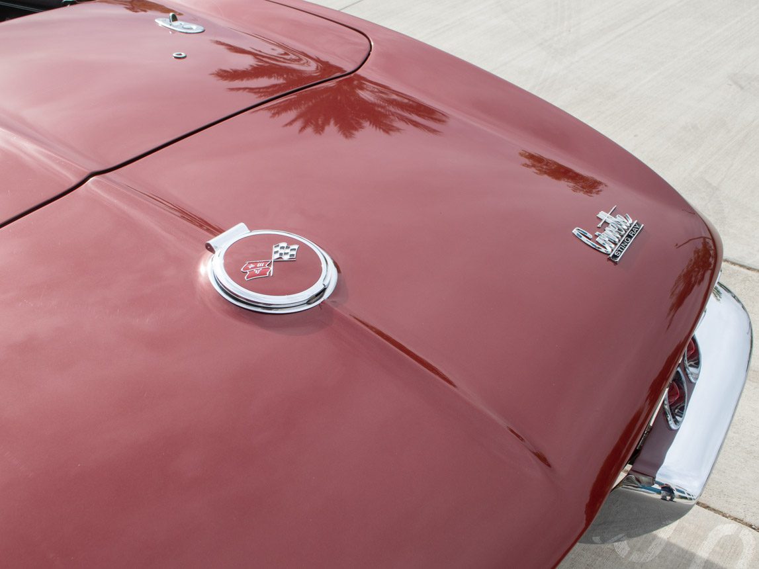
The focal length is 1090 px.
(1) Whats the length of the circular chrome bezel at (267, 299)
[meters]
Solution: about 0.18 m
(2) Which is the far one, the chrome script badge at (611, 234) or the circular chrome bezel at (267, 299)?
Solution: the chrome script badge
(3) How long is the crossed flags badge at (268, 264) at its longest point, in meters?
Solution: about 0.09 m
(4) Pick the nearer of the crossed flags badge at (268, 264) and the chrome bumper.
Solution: the crossed flags badge
